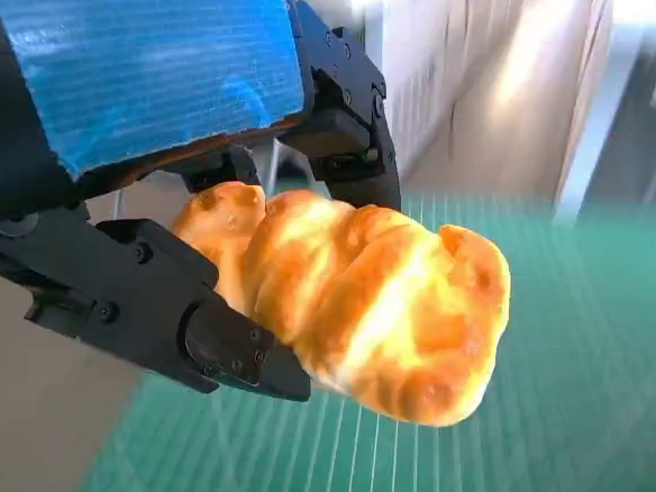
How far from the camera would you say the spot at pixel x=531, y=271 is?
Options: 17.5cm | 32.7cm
32.7cm
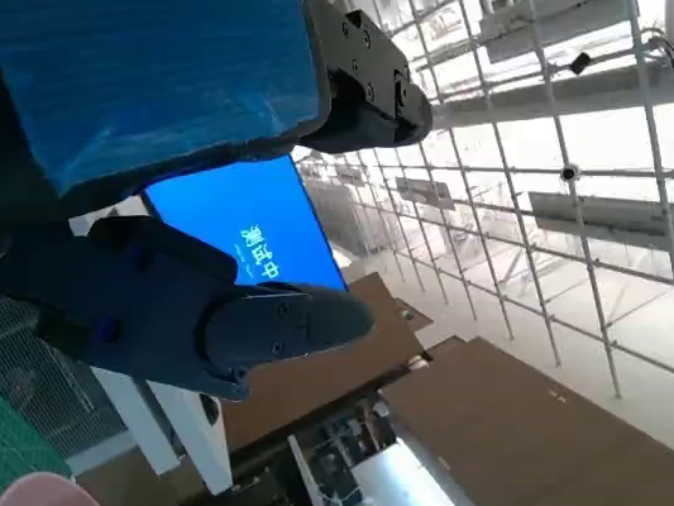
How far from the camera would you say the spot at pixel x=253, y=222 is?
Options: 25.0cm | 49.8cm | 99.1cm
99.1cm
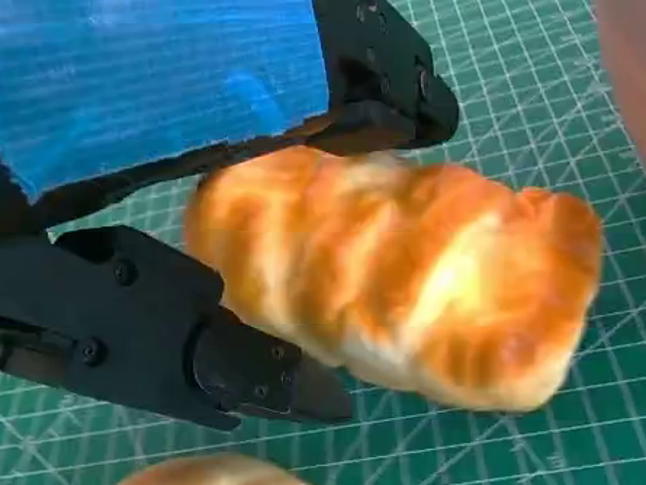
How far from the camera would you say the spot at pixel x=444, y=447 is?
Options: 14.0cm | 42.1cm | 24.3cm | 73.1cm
14.0cm
